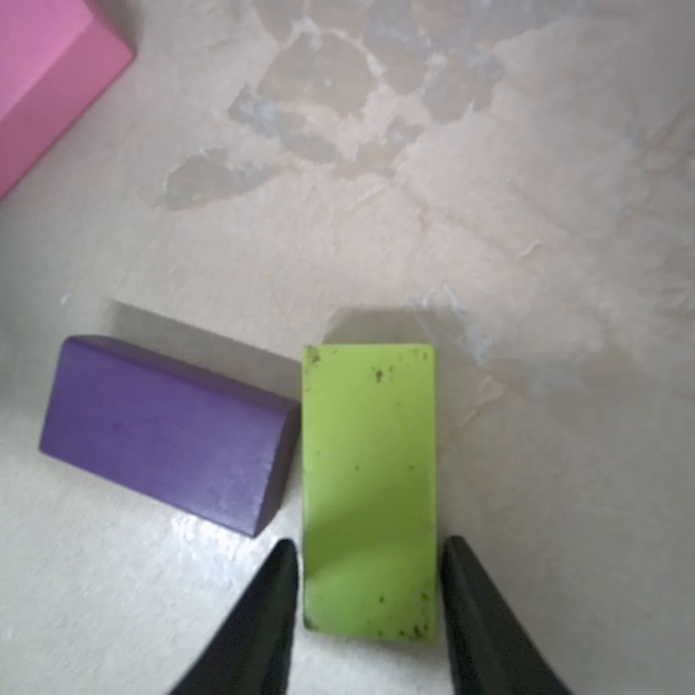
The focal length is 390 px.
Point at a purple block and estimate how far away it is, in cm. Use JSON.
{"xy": [154, 423], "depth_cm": 9.5}
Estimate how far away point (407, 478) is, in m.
0.09
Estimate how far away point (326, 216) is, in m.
0.10
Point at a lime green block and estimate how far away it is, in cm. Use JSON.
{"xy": [370, 508], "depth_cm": 8.6}
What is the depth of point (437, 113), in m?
0.10
